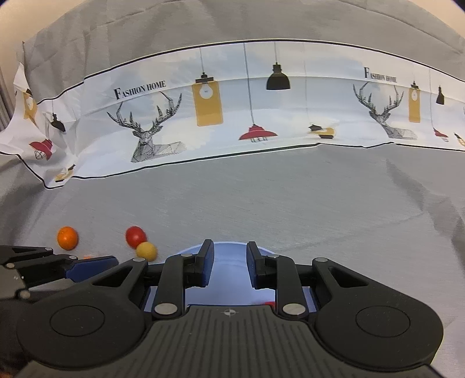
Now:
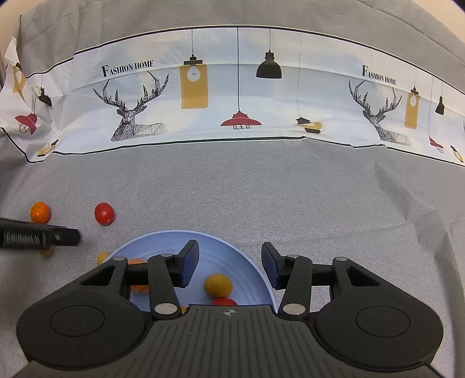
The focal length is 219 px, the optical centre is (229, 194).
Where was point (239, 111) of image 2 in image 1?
[254, 124]
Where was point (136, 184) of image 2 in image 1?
[163, 202]
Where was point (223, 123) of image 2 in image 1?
[240, 137]
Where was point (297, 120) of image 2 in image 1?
[310, 127]
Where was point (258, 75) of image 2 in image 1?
[268, 87]
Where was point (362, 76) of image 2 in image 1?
[365, 78]
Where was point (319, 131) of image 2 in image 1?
[332, 136]
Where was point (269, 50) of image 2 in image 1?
[276, 62]
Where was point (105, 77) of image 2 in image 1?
[118, 100]
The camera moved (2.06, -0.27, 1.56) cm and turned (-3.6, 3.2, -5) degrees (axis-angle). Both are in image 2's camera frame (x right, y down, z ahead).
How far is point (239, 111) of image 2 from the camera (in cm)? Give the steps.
Match in image 1: (254, 124)
Lens distortion: too large to triangulate
Depth ≈ 45.9 cm
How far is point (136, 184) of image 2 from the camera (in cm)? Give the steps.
Match in image 1: (163, 202)
Lens distortion: too large to triangulate
Depth ≈ 32.6 cm
